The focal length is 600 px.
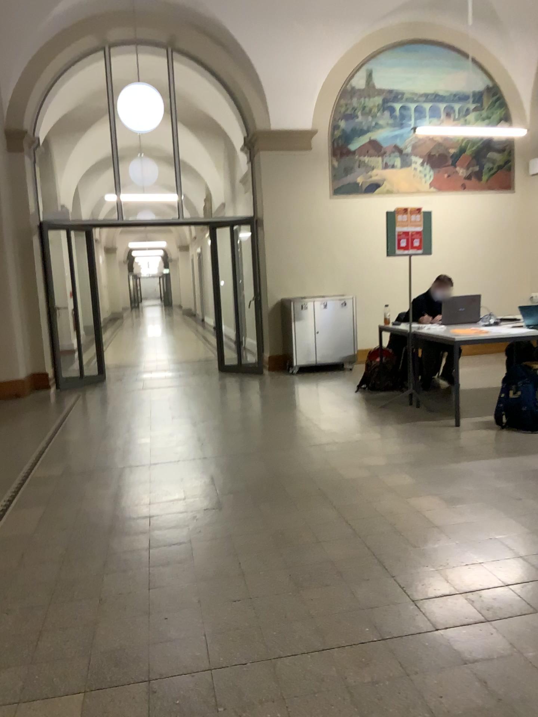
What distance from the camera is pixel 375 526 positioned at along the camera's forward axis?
2.96m

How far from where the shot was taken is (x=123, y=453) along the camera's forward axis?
4449mm

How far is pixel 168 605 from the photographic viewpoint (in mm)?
2346

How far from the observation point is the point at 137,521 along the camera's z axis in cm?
319

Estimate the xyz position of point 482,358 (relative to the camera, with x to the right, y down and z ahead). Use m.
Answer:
(1.71, 0.06, 4.78)

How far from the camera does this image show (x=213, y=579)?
2523mm

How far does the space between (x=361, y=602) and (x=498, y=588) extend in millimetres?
546

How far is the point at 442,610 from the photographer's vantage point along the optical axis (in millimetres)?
2195

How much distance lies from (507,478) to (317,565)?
152 centimetres

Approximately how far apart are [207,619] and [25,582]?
2.95ft

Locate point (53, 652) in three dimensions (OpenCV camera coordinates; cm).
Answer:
(-75, 105, 209)

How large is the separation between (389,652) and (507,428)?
2.95 metres

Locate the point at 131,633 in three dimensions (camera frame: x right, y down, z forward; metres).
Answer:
(-0.49, 1.03, 2.17)

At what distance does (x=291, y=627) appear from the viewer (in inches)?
84.6

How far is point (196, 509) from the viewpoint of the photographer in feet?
10.9

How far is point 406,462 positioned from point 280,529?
1.28m

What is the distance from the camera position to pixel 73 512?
132 inches
